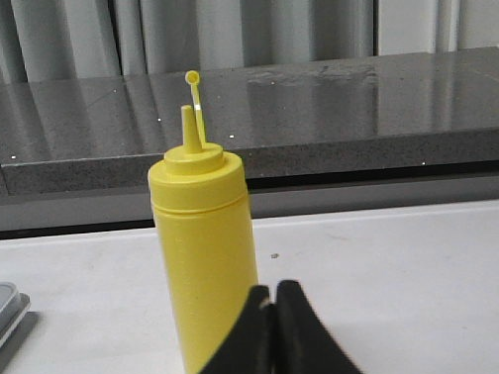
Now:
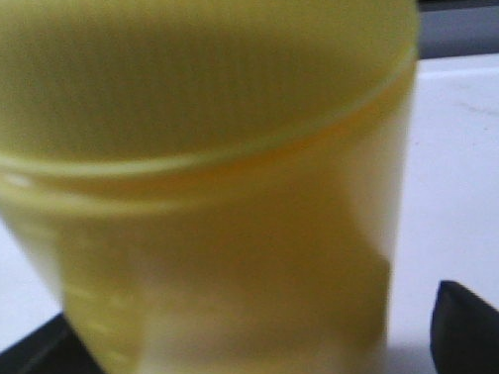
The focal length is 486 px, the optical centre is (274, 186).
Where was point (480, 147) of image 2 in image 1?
[333, 254]
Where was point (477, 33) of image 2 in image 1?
[340, 200]
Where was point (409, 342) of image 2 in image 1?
hidden
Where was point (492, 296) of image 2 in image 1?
[325, 311]
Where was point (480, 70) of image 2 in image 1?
[341, 219]
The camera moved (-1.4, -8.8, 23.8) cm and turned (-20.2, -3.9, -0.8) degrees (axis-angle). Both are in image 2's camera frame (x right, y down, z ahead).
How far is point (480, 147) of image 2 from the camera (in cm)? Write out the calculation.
In image 1: (333, 254)
Lens distortion: small
With the camera's turn undone = (333, 254) rotated by (20.2, 3.9, 0.8) degrees = (368, 81)
Shift in x = 368 - 480 = -112 px
Pixels from centre = 368 - 274 = 94 px
Depth = (focal length * move right - pixels from centre * move ahead) / shift = (486 * (-1.4) - 94 * 23.8) / (-112) = (-680.4 - 2237.2) / (-112) = -2917.6 / (-112) = 26.1 cm
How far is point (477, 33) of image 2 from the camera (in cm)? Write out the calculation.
In image 1: (340, 200)
Lens distortion: small
With the camera's turn undone = (340, 200) rotated by (20.2, 3.9, 0.8) degrees = (380, 23)
Shift in x = 380 - 477 = -97 px
Pixels from centre = 380 - 274 = 106 px
Depth = (focal length * move right - pixels from centre * move ahead) / shift = (486 * (-1.4) - 106 * 23.8) / (-97) = (-680.4 - 2522.8) / (-97) = -3203.2 / (-97) = 33.0 cm
